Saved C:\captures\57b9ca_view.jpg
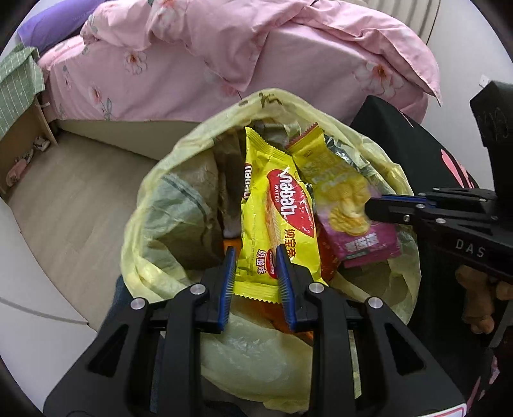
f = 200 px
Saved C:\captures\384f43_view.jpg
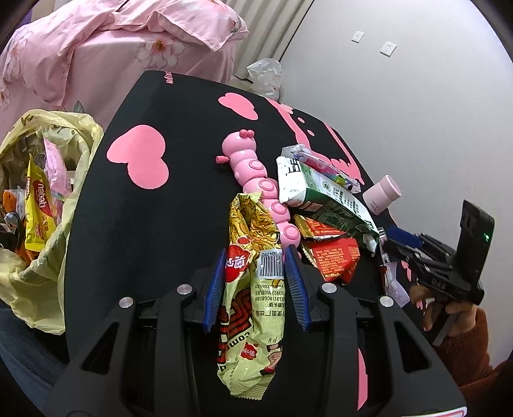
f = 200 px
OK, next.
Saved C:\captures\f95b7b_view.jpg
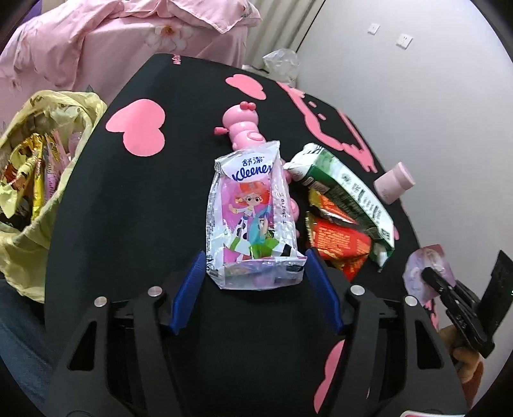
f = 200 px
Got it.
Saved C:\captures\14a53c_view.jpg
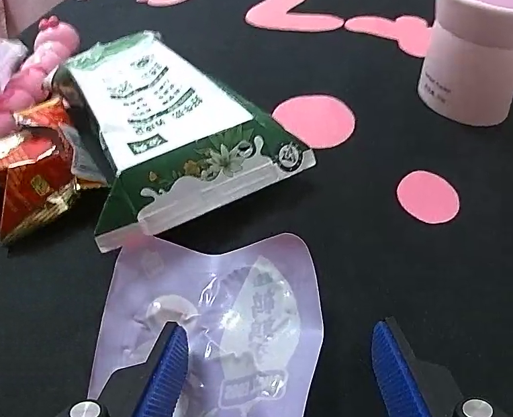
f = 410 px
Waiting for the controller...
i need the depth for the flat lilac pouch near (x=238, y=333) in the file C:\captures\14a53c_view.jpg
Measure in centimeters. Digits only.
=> 12.4
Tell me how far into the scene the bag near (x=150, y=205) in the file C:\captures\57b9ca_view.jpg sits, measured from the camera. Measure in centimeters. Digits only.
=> 11.4
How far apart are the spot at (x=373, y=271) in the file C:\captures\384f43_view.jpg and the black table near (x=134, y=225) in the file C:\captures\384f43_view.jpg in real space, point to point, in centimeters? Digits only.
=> 28.4
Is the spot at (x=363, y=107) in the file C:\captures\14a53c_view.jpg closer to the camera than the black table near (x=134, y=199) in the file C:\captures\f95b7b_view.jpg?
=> no
